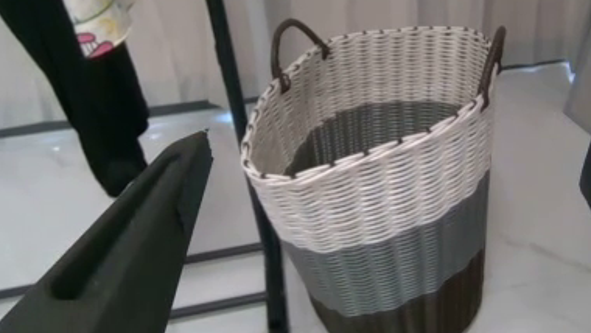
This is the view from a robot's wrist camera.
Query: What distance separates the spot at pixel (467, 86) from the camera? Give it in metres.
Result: around 0.913 m
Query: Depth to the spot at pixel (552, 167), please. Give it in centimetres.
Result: around 120.6 cm
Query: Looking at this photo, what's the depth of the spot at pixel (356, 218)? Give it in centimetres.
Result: around 61.3 cm
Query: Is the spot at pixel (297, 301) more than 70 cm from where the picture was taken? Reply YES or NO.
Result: YES
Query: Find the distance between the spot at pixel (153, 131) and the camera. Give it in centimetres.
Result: around 163.0 cm
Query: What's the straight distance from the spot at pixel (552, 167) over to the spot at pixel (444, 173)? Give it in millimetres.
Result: around 759 mm
